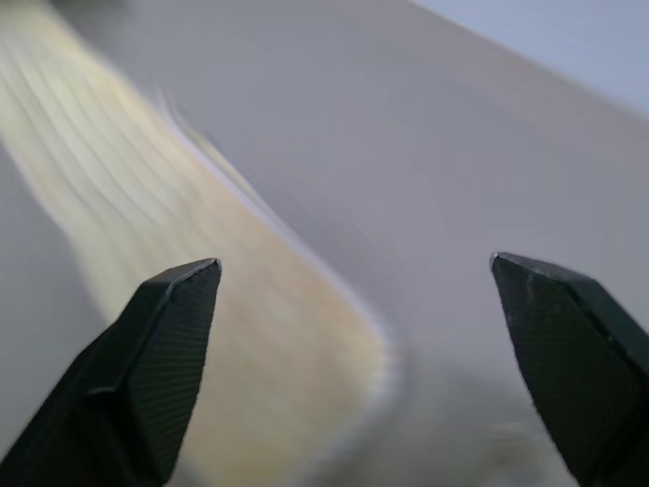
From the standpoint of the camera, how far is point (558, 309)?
0.245 feet

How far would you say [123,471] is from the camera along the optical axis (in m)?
0.061

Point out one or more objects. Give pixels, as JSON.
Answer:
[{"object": "towel", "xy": [203, 254]}]

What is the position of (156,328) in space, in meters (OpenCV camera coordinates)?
(-0.027, 0.014, 0.066)

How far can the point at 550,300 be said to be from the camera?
0.254 feet

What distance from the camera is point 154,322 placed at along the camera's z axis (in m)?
0.066

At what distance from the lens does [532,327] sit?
0.275 ft

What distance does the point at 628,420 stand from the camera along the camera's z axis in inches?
2.38

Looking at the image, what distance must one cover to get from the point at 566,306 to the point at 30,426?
0.089m

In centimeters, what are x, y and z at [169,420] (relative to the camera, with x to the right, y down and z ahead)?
(-2.7, 3.2, 7.0)

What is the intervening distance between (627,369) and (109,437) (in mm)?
79

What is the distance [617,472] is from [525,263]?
0.139ft

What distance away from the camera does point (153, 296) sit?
0.237ft

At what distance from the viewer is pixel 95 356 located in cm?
6.2
